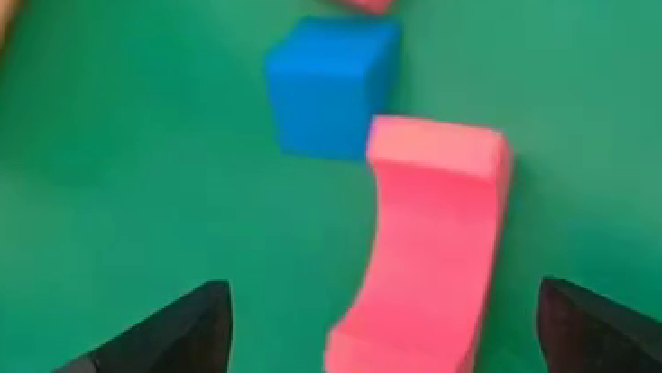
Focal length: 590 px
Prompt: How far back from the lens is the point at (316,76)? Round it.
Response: Around 0.16 m.

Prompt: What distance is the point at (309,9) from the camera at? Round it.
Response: Around 0.18 m.

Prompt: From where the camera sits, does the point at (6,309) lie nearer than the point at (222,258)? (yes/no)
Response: No.

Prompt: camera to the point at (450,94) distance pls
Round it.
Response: Around 0.16 m.

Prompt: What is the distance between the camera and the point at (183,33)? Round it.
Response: Around 0.20 m.

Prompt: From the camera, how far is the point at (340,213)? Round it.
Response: Around 0.17 m.

